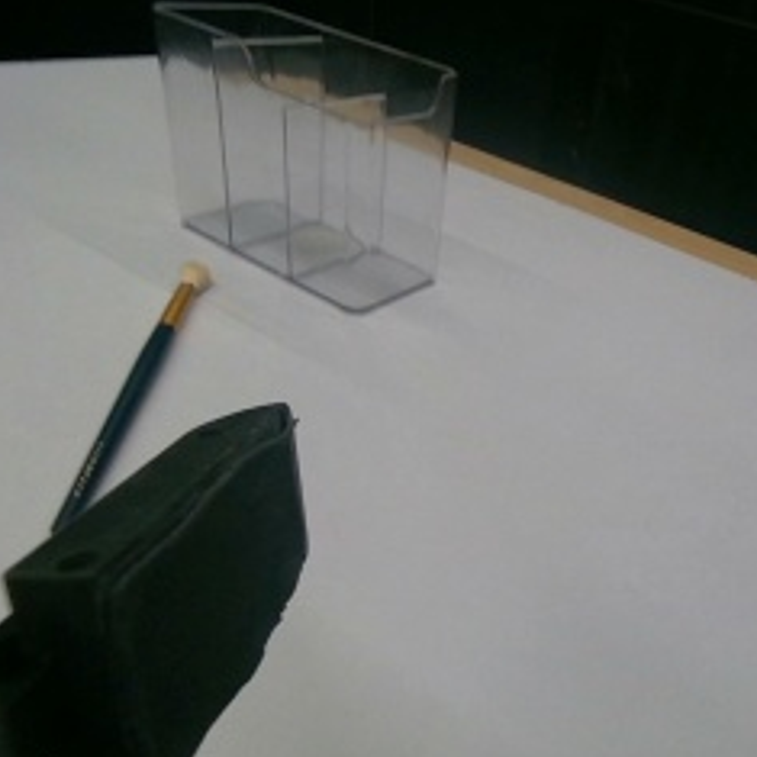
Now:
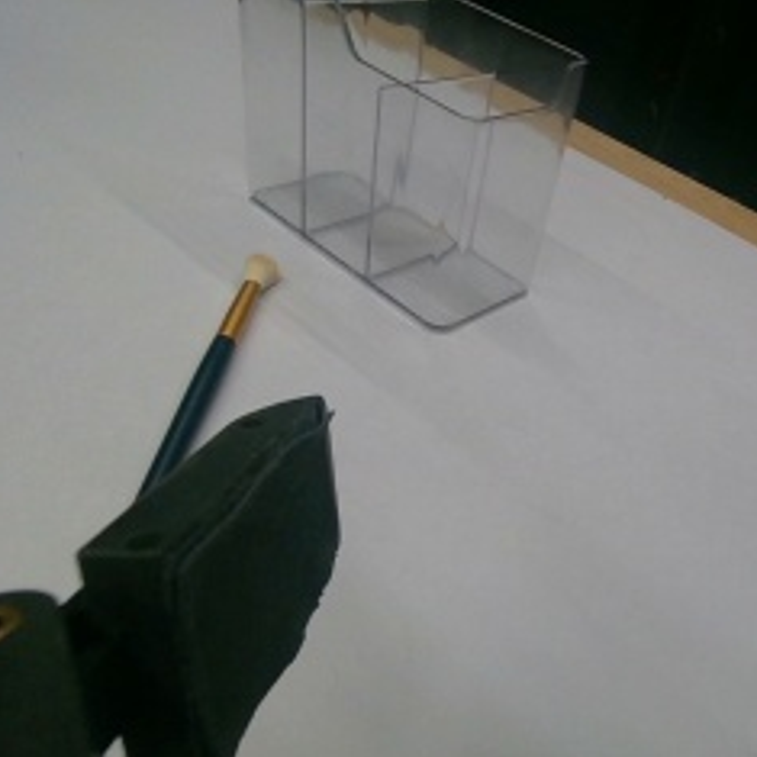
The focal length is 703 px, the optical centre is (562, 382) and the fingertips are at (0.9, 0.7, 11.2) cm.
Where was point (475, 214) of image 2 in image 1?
[380, 215]
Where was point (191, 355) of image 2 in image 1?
[133, 346]
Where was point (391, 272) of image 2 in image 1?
[311, 272]
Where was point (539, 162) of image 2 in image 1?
[430, 163]
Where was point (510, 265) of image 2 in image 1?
[416, 258]
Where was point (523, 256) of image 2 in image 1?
[427, 250]
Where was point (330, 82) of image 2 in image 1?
[242, 121]
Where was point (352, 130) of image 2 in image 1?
[267, 160]
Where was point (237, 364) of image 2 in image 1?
[177, 347]
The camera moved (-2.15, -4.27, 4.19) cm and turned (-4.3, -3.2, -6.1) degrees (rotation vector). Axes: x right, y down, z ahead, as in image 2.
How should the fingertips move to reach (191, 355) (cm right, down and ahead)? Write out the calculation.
In image 1: (133, 346)
Lens distortion: small
Corrected for the turn = (133, 346) rotated by (4.3, 3.2, 6.1) degrees = (190, 252)
Shift in y = 252 - 355 = -103 px
Pixels from centre = 252 - 382 = -130 px
Depth = (focal length × move down - pixels from centre × move ahead) / shift = (703 × (-4.27) - (-130) × 4.19) / (-103) = (-3001.81 - (-544.7)) / (-103) = -2457.11 / (-103) = 23.9 cm
Right of the camera = (x - centre x) × depth / focal length = (191 - 562) × 23.9 / 703 = -12.6 cm
Down from the camera = (y - centre y) × depth / focal length = (355 - 382) × 23.9 / 703 = -0.9 cm
Offset = (right, down, depth) - fingertips = (-12.6, -0.9, 23.9) - (0.9, 0.7, 11.2) = (-13.5, -1.6, 12.7) cm
Would closing now pinch that exact spot? no
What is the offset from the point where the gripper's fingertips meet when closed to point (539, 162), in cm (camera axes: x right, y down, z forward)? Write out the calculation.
In image 1: (430, 163)
Lens distortion: small
Corrected for the turn = (430, 163) rotated by (4.3, 3.2, 6.1) degrees = (494, 95)
Shift in y = 95 - 162 = -67 px
Pixels from centre = 95 - 382 = -287 px
Depth = (focal length × move down - pixels from centre × move ahead) / shift = (703 × (-4.27) - (-287) × 4.19) / (-67) = (-3001.81 - (-1202.53)) / (-67) = -1799.28 / (-67) = 26.9 cm
Right of the camera = (x - centre x) × depth / focal length = (539 - 562) × 26.9 / 703 = -0.9 cm
Down from the camera = (y - centre y) × depth / focal length = (162 - 382) × 26.9 / 703 = -8.4 cm
Offset = (right, down, depth) - fingertips = (-0.9, -8.4, 26.9) - (0.9, 0.7, 11.2) = (-1.8, -9.1, 15.7) cm
Would closing now pinch that exact spot? no
